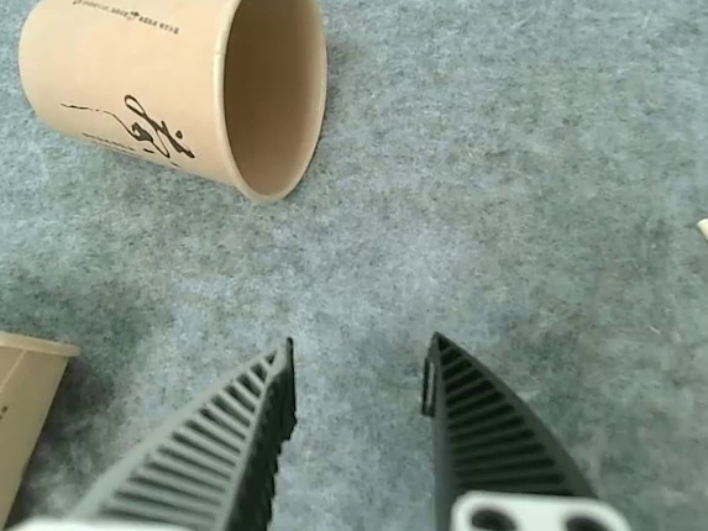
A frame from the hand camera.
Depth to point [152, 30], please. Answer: 0.158 metres, roughly.
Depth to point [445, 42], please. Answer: 0.216 metres, roughly.
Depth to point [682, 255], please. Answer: 0.180 metres, roughly.
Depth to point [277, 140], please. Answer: 0.201 metres, roughly.
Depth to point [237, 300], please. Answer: 0.187 metres, roughly.
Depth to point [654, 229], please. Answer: 0.184 metres, roughly.
